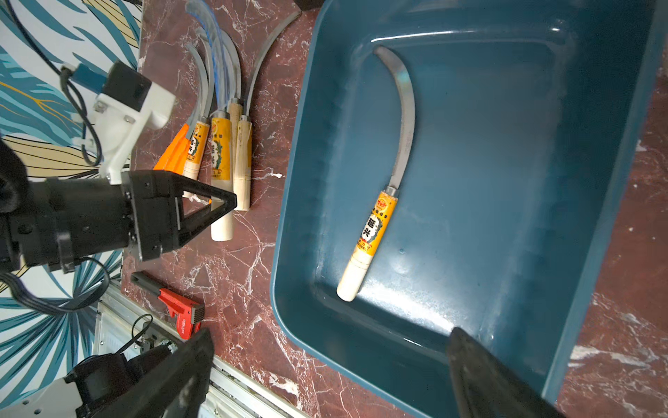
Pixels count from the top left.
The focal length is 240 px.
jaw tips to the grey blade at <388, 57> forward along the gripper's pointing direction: 25 centimeters
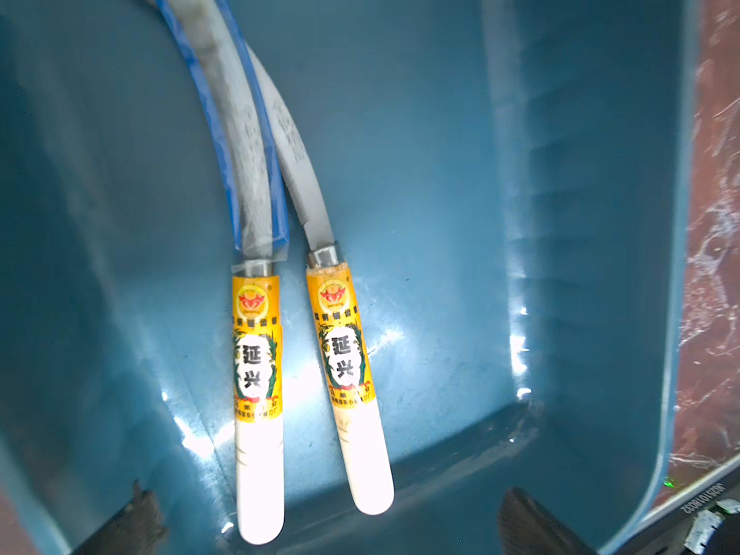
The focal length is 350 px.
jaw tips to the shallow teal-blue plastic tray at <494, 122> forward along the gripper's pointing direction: 14 centimeters
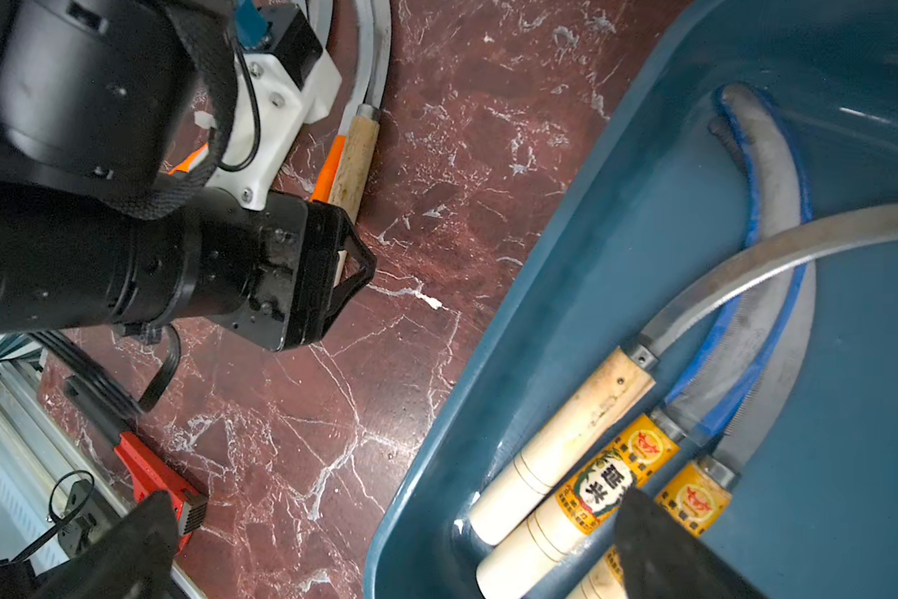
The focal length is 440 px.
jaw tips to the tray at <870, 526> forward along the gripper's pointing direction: 6 centimeters
